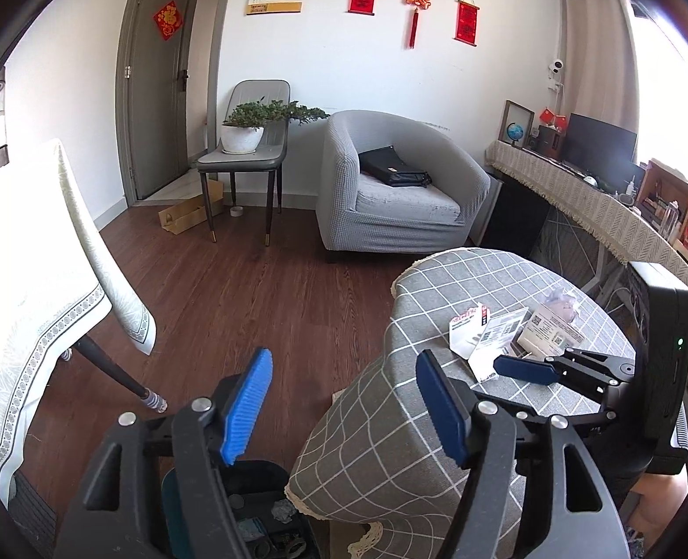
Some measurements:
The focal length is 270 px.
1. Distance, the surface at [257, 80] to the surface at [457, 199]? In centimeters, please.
124.8 centimeters.
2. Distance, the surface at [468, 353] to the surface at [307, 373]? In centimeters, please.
62.4 centimeters.
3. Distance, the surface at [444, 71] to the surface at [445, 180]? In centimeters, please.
74.2 centimeters.
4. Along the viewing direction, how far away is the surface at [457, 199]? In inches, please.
43.7 inches.
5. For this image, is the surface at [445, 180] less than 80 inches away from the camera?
Yes.
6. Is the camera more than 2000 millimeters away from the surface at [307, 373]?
No.
